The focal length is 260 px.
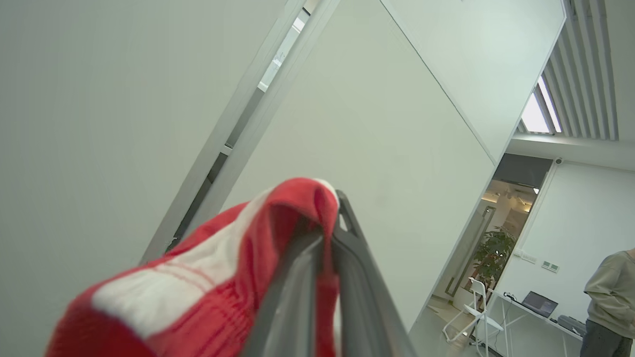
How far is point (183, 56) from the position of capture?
44.1cm

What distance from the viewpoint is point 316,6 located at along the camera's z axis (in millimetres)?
541

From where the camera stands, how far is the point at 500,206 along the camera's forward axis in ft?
12.387

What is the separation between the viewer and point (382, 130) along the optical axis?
72.4 centimetres

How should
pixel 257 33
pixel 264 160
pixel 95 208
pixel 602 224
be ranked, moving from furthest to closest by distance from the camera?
pixel 602 224
pixel 264 160
pixel 257 33
pixel 95 208

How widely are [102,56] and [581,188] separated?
399.5 centimetres

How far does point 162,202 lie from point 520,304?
3.533m

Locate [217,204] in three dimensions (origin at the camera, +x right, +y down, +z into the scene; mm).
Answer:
(-205, 54, 542)

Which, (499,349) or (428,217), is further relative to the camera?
(499,349)

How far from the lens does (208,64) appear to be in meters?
0.467

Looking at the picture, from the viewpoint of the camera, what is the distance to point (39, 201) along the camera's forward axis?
0.387 meters

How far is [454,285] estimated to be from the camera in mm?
3829

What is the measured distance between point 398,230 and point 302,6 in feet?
2.296

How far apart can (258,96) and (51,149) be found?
343 mm

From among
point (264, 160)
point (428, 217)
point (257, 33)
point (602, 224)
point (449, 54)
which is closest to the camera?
point (257, 33)

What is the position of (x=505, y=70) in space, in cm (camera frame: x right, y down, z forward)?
(71.2, -40.8, 96.3)

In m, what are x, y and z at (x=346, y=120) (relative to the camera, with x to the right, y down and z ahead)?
(0.072, -0.145, 0.652)

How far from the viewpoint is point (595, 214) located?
2593mm

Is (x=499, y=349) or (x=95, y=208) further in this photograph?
(x=499, y=349)

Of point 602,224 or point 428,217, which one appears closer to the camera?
point 428,217

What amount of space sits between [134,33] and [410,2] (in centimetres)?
62.4

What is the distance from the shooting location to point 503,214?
3739 mm

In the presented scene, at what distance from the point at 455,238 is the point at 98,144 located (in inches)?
46.70
